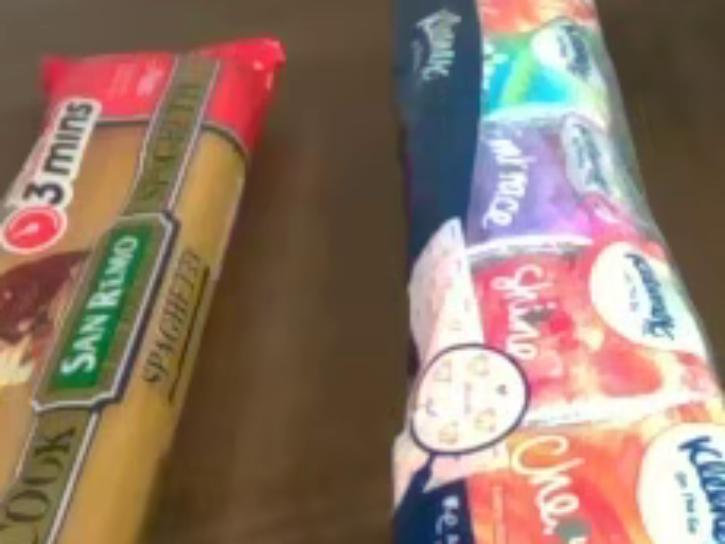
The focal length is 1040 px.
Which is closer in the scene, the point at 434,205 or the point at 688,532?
the point at 688,532

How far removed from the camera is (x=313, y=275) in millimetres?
353

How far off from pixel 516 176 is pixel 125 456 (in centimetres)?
12.1

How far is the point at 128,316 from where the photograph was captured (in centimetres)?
30.2

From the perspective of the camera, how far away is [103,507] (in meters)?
0.260

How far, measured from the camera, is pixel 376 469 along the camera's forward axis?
287mm

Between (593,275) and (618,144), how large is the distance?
0.062 meters

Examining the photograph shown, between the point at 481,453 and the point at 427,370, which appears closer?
the point at 481,453

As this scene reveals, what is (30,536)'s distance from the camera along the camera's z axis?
9.88 inches

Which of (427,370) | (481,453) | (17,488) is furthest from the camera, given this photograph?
(17,488)

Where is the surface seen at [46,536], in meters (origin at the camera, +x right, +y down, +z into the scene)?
(-0.070, 0.059, 0.251)

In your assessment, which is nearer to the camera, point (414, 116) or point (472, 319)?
point (472, 319)

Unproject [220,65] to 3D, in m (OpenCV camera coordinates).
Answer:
(-0.051, -0.078, 0.398)

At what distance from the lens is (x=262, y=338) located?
0.336 meters

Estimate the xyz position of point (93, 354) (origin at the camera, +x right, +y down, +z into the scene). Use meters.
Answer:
(-0.070, 0.022, 0.292)

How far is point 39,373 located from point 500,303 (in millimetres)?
131

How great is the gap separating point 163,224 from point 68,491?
99 mm

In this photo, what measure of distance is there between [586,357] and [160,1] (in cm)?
38.3

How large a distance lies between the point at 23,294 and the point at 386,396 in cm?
11.1

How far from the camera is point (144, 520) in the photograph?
27.2 cm

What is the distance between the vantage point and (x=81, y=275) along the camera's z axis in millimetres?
322

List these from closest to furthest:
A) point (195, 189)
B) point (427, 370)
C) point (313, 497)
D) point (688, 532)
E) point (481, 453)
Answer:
1. point (688, 532)
2. point (481, 453)
3. point (427, 370)
4. point (313, 497)
5. point (195, 189)

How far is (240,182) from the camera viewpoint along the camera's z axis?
0.369 m
